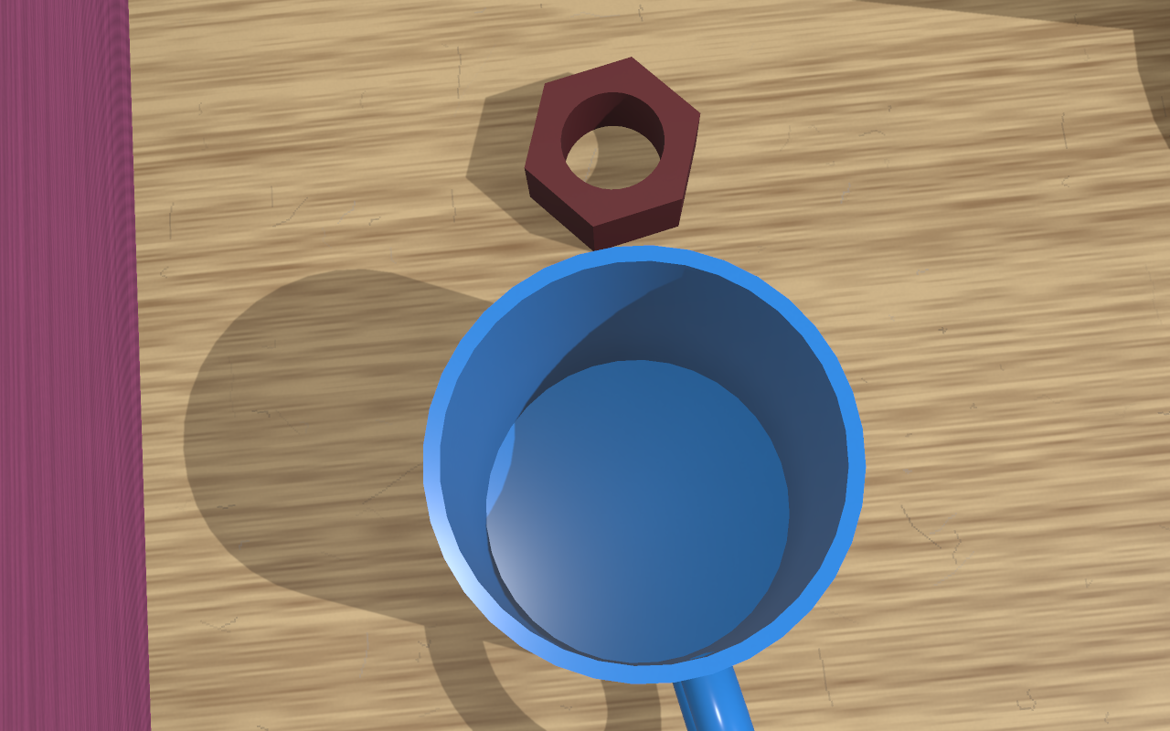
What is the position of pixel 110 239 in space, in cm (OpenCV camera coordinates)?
(-11.4, -3.0, 30.9)

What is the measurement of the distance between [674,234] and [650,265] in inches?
3.50

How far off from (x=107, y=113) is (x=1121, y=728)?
0.926ft

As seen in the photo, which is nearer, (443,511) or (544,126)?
(443,511)

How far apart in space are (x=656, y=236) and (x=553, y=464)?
64 millimetres

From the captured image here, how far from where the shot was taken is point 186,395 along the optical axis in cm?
31.8

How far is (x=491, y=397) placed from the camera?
0.882 feet

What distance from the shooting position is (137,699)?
0.295 metres

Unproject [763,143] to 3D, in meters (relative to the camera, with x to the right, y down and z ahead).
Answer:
(0.046, -0.057, 0.329)

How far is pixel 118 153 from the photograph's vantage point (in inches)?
12.67

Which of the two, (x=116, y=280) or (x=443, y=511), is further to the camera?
(x=116, y=280)

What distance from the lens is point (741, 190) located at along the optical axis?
32.6 cm

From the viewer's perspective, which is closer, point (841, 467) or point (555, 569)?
point (841, 467)

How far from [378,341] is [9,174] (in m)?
0.095

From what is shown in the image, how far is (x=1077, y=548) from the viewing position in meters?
0.304

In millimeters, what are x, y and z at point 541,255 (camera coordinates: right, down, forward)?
(-11, -28, 324)

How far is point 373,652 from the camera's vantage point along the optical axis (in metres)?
0.303

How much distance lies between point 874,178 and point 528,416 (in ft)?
0.349

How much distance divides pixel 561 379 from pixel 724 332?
2.28 inches

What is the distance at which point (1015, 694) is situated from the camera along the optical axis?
11.71 inches

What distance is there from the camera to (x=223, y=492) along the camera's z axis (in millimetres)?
313
